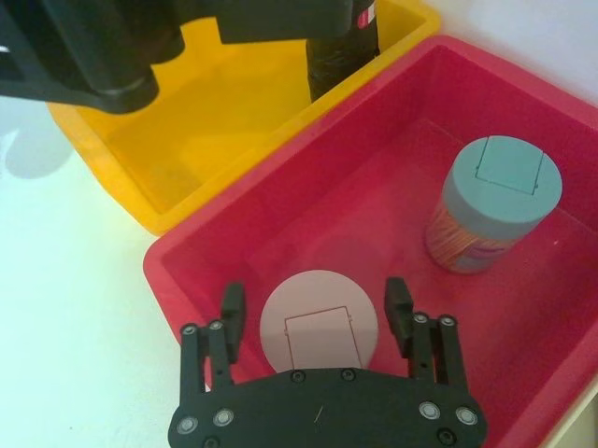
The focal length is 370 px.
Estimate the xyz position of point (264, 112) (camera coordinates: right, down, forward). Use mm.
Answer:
(-31, -97, 317)

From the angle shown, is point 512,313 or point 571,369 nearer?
point 571,369

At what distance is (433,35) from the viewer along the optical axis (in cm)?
24.5

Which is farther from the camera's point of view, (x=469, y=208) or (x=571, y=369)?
(x=469, y=208)

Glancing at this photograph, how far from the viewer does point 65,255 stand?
0.276 metres

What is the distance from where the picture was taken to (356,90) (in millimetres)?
229

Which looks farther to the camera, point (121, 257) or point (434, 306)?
point (121, 257)

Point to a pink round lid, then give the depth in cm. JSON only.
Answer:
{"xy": [318, 320], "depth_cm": 15.4}

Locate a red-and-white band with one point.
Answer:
(366, 14)

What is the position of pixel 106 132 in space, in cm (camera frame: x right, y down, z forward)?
(-17.0, -8.1, 32.0)

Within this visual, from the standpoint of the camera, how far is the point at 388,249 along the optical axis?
25.1 centimetres

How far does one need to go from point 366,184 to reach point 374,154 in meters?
0.025

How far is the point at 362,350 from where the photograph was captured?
148 millimetres

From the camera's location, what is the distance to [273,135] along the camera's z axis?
21.8cm

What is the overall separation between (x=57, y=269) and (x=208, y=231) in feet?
0.492

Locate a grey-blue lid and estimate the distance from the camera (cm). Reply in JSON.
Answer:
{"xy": [494, 201], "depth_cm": 17.0}

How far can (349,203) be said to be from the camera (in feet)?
0.880

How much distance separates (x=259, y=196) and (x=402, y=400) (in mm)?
140

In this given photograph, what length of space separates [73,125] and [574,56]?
1.020 ft

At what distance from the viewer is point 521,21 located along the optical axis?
22.1cm
